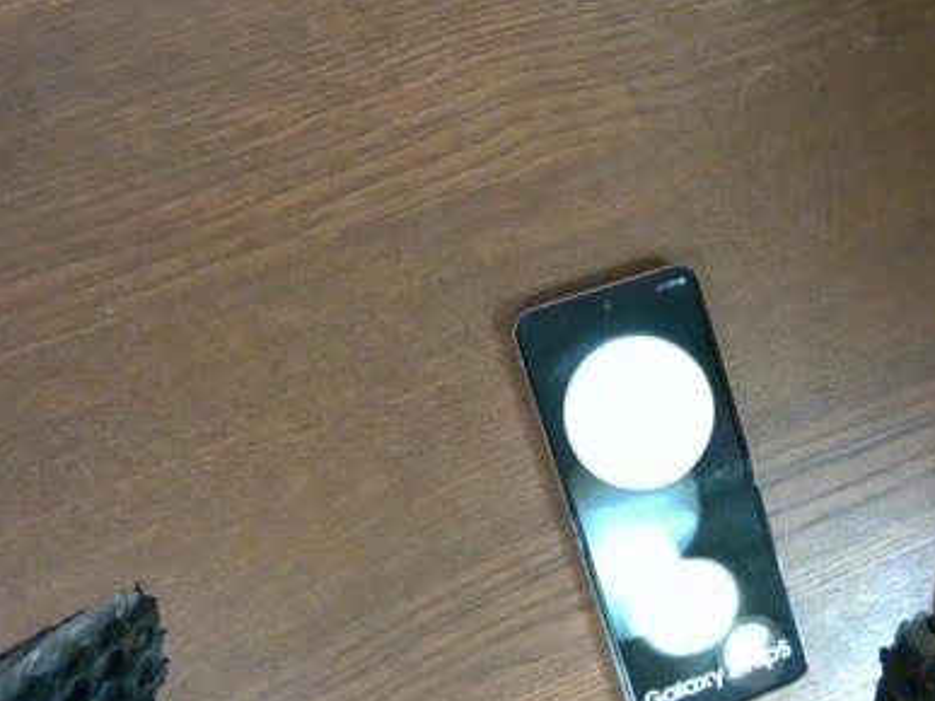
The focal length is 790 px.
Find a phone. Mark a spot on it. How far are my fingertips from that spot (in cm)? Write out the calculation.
Where the fingertips would meet: pixel (532, 651), depth ~ 9.5 cm
Phone: pixel (660, 499), depth ~ 28.9 cm
Forward = object depth - fingertip depth = 28.9 - 9.5 = 19.4 cm
Right of the fingertips ~ 4.5 cm
Down from the fingertips ~ 1.2 cm
Straight-line distance = sqrt(forward**2 + right**2 + down**2) = sqrt(19.4**2 + 4.5**2 + 1.2**2) = 20.0 cm
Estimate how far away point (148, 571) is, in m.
0.268
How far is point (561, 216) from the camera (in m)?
0.290
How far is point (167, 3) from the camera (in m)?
0.269
